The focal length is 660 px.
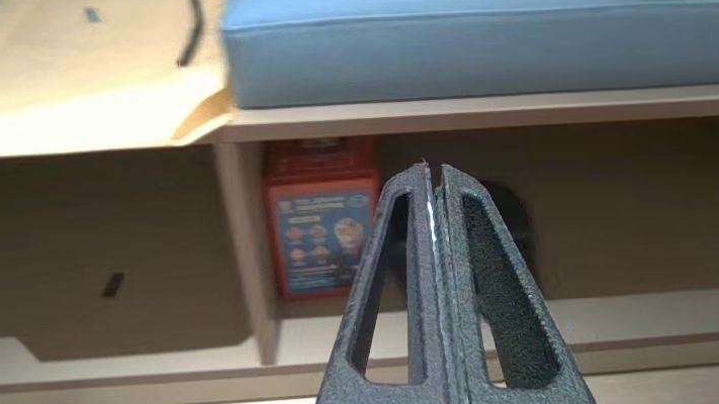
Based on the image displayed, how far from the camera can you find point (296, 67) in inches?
22.38

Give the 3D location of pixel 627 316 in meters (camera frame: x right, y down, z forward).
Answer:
(0.351, 0.149, 0.849)

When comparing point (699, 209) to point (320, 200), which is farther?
point (699, 209)

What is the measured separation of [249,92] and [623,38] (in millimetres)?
331

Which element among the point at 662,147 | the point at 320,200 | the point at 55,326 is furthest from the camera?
the point at 662,147

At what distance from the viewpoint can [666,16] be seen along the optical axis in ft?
1.859

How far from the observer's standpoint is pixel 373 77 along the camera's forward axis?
580 mm

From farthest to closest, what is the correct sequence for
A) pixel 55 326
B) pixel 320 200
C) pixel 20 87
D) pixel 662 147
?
pixel 662 147 > pixel 55 326 > pixel 320 200 > pixel 20 87

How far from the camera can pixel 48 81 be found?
61.6 centimetres

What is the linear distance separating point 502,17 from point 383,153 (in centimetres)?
53.8

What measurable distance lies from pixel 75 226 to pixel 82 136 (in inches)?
19.52

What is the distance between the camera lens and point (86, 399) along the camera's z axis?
821 mm

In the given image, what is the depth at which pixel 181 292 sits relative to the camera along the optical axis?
0.895 metres

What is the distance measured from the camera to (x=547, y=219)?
38.74 inches

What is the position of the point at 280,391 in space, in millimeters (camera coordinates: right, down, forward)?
(-99, 241, 837)

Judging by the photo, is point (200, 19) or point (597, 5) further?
point (200, 19)

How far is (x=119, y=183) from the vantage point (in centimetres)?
106.1

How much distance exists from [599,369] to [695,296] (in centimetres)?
16.5

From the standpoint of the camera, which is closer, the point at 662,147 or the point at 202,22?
the point at 202,22

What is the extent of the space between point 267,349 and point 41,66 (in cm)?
39.2

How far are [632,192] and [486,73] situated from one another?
548mm

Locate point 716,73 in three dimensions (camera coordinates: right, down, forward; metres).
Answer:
(0.331, -0.120, 0.601)

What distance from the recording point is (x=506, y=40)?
22.36 inches
